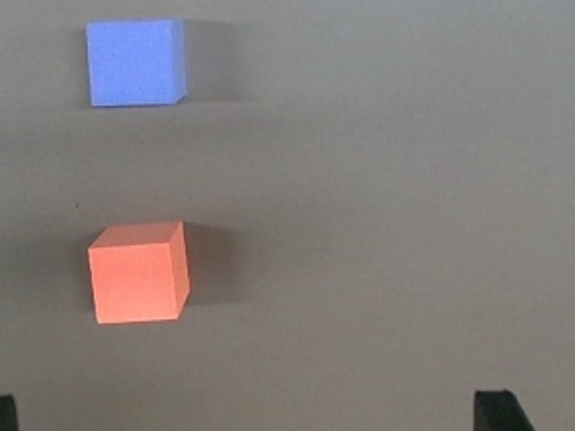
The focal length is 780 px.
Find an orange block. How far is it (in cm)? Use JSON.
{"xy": [136, 260], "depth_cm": 57.8}
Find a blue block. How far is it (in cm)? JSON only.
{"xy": [136, 56], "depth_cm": 54.5}
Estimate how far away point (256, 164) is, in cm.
61.9
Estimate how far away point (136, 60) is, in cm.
54.6
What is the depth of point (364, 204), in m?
0.62
